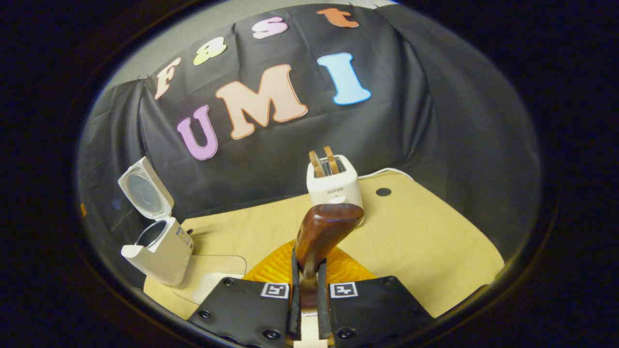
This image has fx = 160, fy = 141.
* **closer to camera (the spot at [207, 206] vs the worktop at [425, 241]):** the worktop at [425, 241]
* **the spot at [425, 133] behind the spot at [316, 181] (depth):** 9.1 inches
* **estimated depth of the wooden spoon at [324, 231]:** 3.0 inches
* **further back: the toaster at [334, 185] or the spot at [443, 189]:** the spot at [443, 189]
